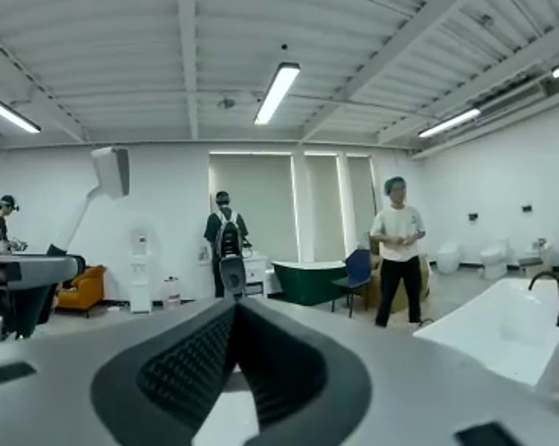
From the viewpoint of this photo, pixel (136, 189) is 3.199 metres away.
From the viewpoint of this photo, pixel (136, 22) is 1.143 metres away.
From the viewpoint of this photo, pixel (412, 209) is 2.291 metres away.
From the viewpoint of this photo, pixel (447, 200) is 4.544 metres away.
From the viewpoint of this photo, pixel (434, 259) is 4.815 metres away.
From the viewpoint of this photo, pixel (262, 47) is 1.751 metres away.
